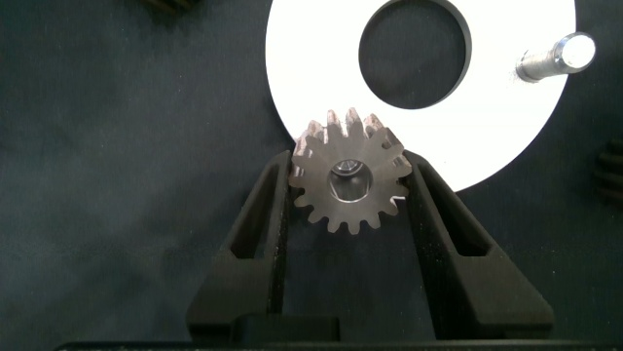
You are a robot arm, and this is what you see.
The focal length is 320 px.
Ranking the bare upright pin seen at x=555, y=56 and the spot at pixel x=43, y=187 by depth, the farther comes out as the spot at pixel x=43, y=187.
